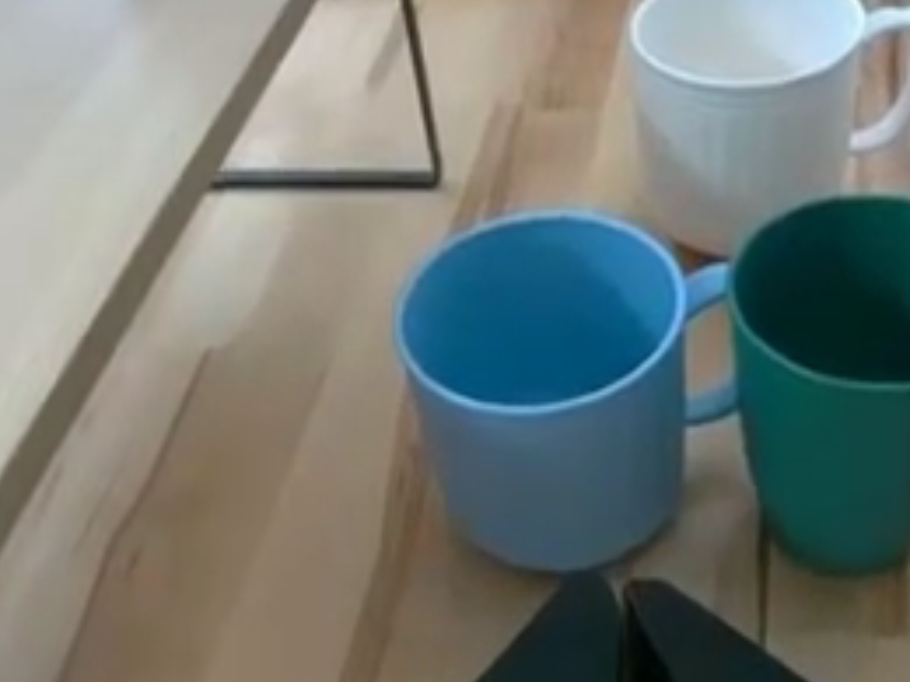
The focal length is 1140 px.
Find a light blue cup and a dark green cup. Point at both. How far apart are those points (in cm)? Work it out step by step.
Light blue cup: at (547, 309), depth ≈ 38.7 cm
Dark green cup: at (873, 281), depth ≈ 35.4 cm
Gap across the image ≈ 10.1 cm
Depth gap = 38.7 − 35.4 = 3.3 cm
Total distance = √(gap across the image² + depth gap²) = √(10.1² + 3.3²) = 10.6 cm
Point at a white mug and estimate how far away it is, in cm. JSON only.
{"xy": [750, 36], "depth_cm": 49.9}
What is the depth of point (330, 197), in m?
0.569
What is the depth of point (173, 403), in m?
0.481
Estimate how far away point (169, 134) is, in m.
0.341
